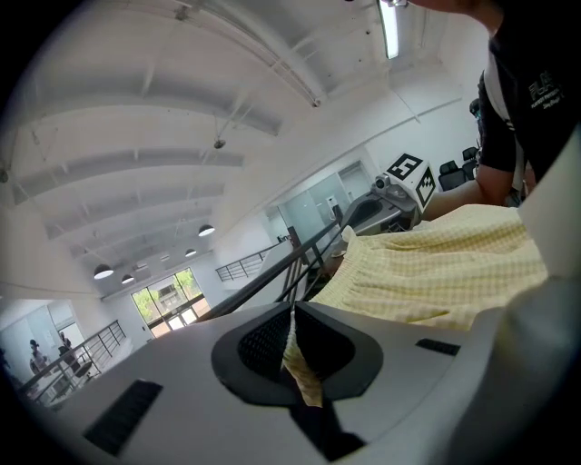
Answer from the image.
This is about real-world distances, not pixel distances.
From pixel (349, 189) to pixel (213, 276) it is 7.7 meters.
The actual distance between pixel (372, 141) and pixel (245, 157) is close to 3.4 meters.
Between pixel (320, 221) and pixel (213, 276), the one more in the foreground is pixel (320, 221).
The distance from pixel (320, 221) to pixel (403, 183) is 5.4 meters.
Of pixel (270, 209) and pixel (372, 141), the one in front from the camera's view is pixel (372, 141).
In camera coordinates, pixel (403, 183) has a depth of 0.2 meters.
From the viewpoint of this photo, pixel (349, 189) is 4.8 meters away.
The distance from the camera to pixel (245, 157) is 3.8 meters.
